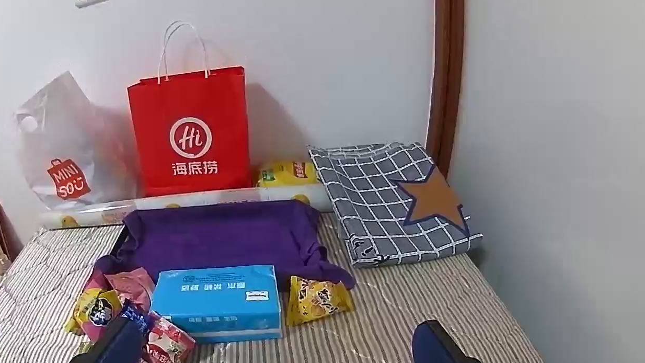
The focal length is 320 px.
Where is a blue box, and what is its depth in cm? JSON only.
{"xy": [216, 303], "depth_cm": 36.0}
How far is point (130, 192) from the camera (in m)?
0.650
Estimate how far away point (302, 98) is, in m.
0.681
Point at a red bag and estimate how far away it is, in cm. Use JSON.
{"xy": [190, 119], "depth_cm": 57.3}
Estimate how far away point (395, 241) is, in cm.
50.2
